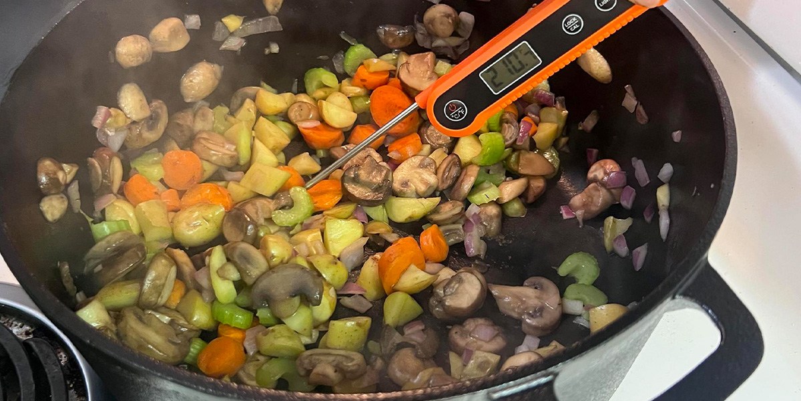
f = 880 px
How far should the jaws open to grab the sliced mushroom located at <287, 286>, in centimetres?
3
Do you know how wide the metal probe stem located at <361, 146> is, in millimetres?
3
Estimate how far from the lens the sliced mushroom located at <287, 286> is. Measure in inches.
16
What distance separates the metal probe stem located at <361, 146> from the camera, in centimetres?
47
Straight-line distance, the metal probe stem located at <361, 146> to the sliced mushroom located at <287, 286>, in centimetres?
9
